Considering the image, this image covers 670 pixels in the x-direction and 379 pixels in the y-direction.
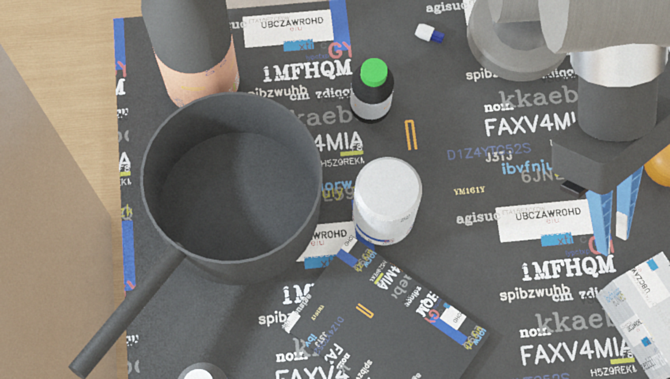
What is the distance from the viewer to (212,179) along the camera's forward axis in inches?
50.68

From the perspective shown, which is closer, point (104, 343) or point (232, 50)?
point (104, 343)

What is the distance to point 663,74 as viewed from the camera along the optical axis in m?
1.344

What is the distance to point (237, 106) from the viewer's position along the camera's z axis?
1.233 m

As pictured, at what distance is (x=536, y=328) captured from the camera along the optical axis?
1240 millimetres

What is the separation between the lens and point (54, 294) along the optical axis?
1597 mm

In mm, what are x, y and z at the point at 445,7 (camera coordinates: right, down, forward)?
(141, -234, 1369)

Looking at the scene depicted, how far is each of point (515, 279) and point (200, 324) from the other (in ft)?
1.223

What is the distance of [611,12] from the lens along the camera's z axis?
796mm

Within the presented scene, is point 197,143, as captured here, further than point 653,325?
Yes

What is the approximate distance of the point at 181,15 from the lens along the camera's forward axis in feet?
3.508

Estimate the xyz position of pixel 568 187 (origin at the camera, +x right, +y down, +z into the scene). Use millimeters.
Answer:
(199, -2, 911)

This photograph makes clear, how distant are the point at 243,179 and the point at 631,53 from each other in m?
0.578

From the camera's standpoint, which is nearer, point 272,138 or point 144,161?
point 144,161

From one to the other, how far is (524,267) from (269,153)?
1.096ft

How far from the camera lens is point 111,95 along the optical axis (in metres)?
2.250

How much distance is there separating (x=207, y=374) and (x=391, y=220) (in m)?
0.259

